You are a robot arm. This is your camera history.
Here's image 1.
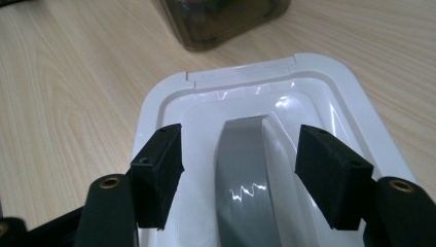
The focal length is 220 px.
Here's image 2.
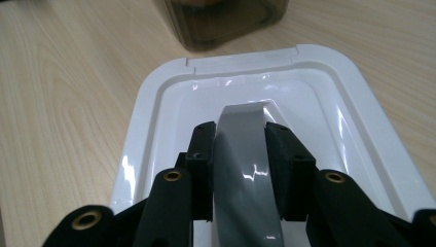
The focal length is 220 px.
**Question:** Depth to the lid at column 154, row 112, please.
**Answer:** Roughly 18.0 cm

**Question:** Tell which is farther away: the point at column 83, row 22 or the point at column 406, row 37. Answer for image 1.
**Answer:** The point at column 83, row 22

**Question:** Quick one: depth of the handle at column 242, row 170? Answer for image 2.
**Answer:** Roughly 8.4 cm

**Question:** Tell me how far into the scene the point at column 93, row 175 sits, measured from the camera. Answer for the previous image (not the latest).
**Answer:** Roughly 16.9 cm

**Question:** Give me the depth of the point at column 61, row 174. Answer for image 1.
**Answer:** Roughly 17.5 cm

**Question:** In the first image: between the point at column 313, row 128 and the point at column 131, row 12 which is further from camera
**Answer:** The point at column 131, row 12

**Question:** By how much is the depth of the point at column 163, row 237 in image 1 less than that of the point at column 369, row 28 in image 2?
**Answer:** 9.1 cm

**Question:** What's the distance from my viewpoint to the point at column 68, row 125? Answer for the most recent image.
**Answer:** Roughly 19.8 cm

